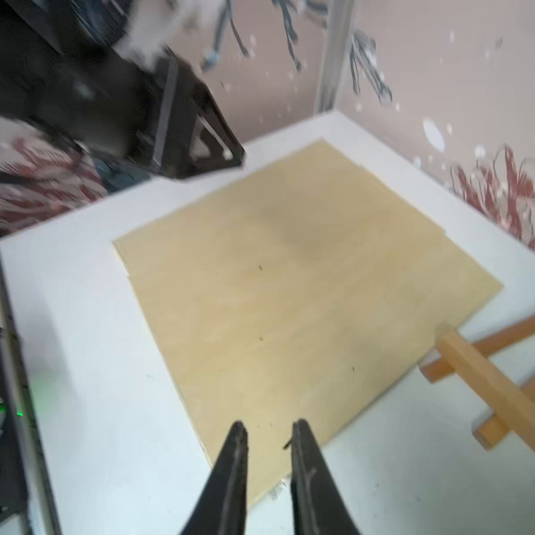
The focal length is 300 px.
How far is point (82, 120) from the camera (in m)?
0.171
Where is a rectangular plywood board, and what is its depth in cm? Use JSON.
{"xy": [297, 283], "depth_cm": 42.0}
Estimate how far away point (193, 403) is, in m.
0.341
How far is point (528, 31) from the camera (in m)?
0.423
